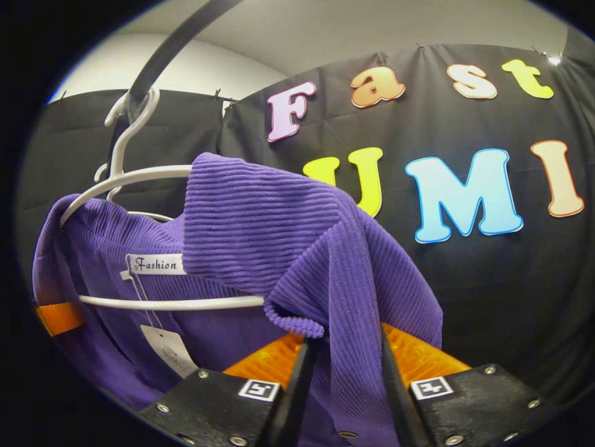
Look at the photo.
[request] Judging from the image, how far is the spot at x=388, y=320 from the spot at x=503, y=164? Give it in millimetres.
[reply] 729 millimetres
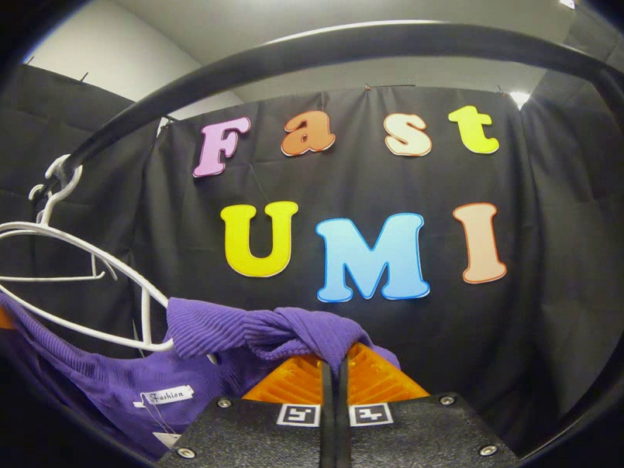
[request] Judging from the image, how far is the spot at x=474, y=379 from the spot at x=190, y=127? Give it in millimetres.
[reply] 1938 millimetres
